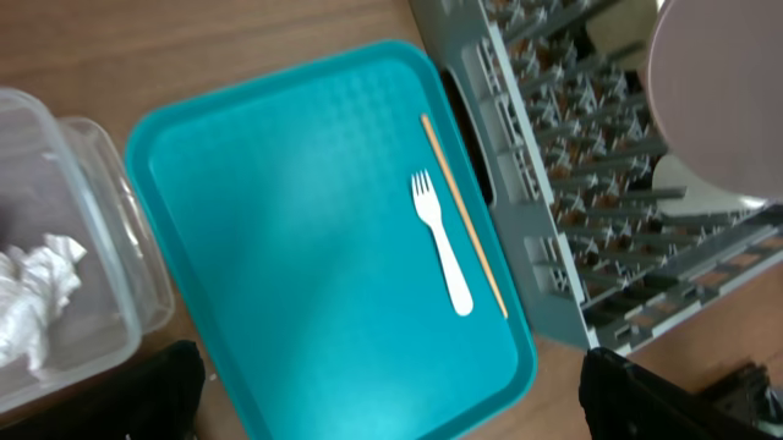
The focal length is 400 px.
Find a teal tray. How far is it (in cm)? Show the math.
Pixel: (273, 163)
Edge pixels: (191, 314), (486, 208)
Span in the image = √((486 - 191)² + (314 - 208)²) = 313 px
Actual span ≈ 30.3 cm
Depth = focal length × actual span / span in the image = 400 × 30.3 / 313 = 38.7 cm
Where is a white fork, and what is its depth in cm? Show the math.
Pixel: (425, 197)
Edge pixels: (416, 174), (464, 314)
Span in the image = √((464 - 416)² + (314 - 174)²) = 148 px
Actual span ≈ 15.8 cm
Depth = focal length × actual span / span in the image = 400 × 15.8 / 148 = 42.7 cm
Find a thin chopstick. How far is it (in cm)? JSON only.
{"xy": [425, 117], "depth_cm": 41.3}
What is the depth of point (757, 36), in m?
0.237
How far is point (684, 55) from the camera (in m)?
0.257
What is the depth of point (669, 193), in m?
0.410
